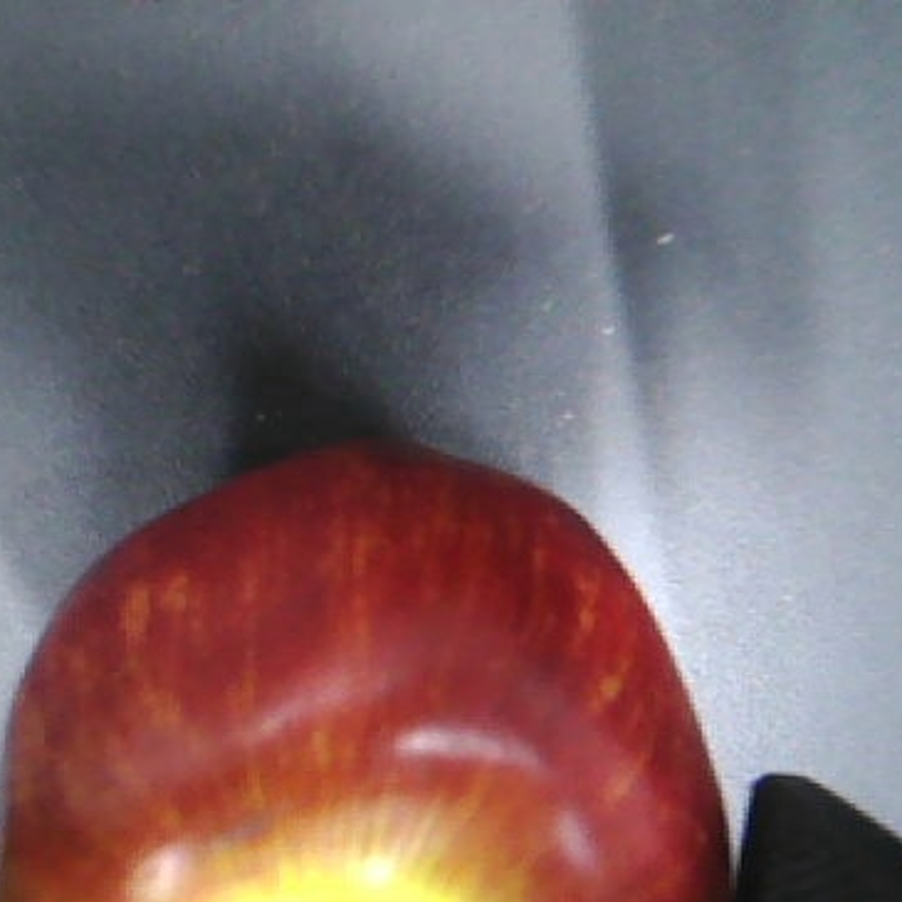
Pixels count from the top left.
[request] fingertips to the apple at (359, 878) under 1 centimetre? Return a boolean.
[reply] False
